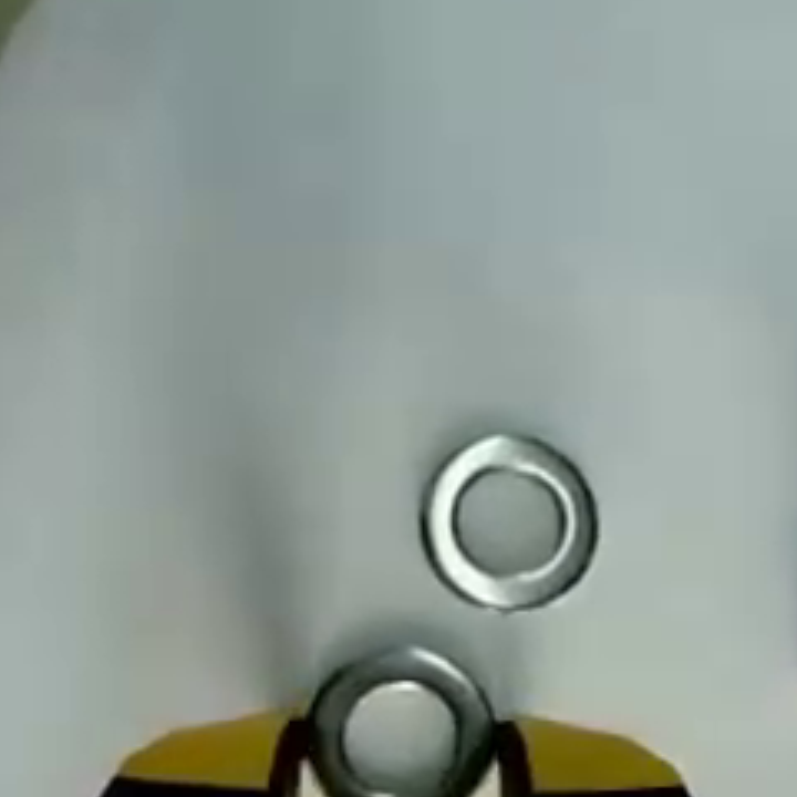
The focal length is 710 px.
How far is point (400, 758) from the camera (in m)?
0.120
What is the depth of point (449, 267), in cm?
16.2
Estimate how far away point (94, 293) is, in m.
0.162
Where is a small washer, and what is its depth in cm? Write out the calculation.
Location: (499, 453)
Opposite edges: (423, 523), (596, 523)
Size in the image = 596 − 423 = 173 px
True size ≈ 3.5 cm
Distance from the camera = focal length × true size / size in the image = 710 × 3.5 / 173 = 14.4 cm
